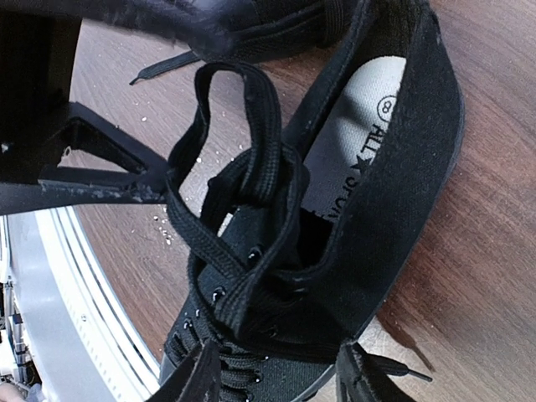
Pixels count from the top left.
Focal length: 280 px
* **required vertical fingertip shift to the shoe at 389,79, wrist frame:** up by 91 mm
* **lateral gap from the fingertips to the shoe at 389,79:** right by 48 mm
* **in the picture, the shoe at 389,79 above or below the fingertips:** above
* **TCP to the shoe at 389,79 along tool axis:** 56 mm
